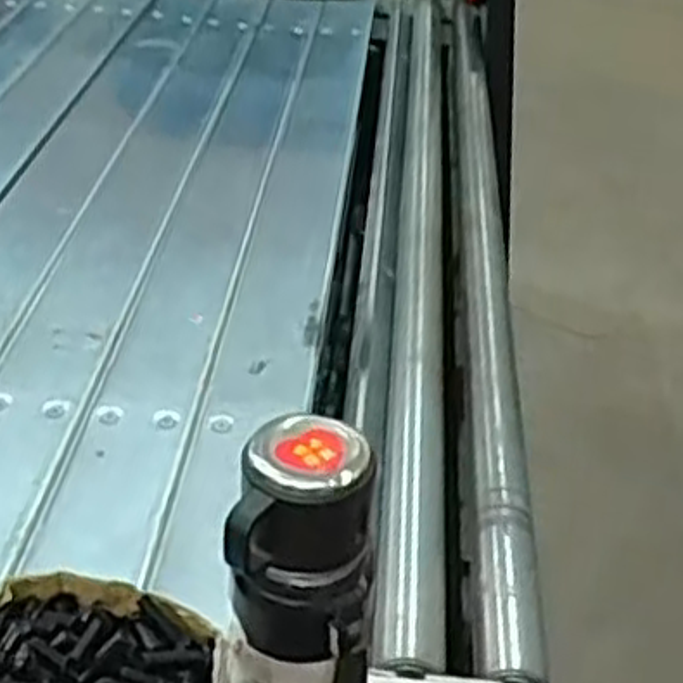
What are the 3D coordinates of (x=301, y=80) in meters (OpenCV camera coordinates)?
(-0.059, -0.391, 1.567)

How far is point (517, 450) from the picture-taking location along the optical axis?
882 millimetres

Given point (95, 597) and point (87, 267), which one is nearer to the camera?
point (95, 597)

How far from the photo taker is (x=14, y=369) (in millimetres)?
937

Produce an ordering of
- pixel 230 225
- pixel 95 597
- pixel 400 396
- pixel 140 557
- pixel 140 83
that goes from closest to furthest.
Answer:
pixel 95 597, pixel 140 557, pixel 400 396, pixel 230 225, pixel 140 83

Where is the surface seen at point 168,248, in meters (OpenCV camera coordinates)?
(-0.188, -0.102, 1.147)

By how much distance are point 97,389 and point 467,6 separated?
3.773ft

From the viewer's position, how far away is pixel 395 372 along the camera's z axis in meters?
0.991

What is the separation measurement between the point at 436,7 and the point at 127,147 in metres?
0.725

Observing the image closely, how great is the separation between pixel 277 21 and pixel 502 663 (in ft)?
4.111

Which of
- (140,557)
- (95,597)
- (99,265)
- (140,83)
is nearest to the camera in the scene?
(95,597)

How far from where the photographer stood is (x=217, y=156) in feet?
4.580

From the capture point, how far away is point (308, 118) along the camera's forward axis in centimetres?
148.0

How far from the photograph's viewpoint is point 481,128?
137.9 cm

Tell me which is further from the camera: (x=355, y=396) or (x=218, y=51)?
(x=218, y=51)

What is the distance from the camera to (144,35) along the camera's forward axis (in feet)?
5.291

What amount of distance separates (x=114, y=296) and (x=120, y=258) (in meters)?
0.090

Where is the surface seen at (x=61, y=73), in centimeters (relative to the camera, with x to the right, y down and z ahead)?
(-42.3, -40.4, 156.9)

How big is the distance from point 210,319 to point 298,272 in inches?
6.23

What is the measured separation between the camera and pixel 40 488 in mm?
836

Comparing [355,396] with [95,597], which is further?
[355,396]

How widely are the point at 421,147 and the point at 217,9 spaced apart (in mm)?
525

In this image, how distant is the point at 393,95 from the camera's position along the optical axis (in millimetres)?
1561
